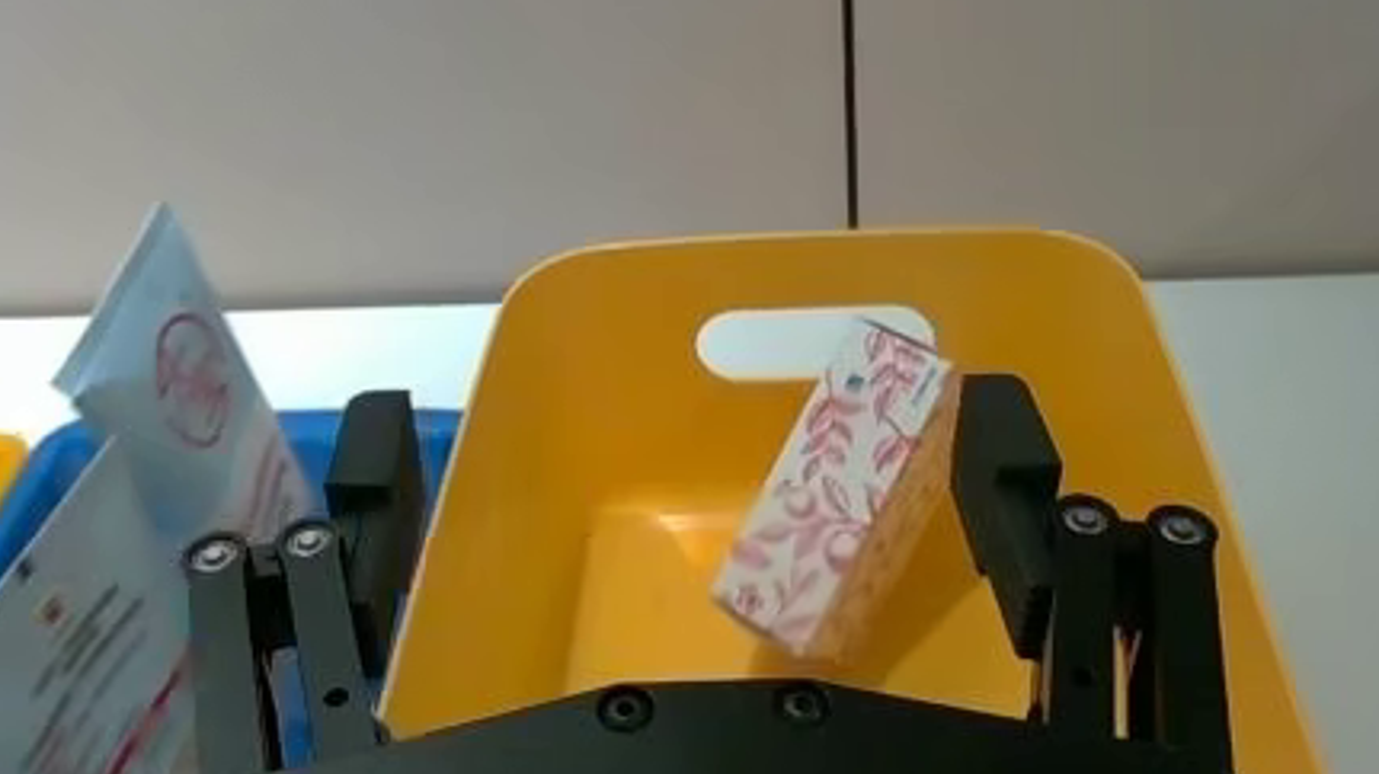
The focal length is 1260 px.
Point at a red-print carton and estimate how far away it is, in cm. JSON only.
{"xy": [862, 474], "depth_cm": 37.6}
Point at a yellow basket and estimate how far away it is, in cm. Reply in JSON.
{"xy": [612, 458], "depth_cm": 46.6}
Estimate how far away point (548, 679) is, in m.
0.413
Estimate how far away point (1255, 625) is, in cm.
28.0
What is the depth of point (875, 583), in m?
0.399
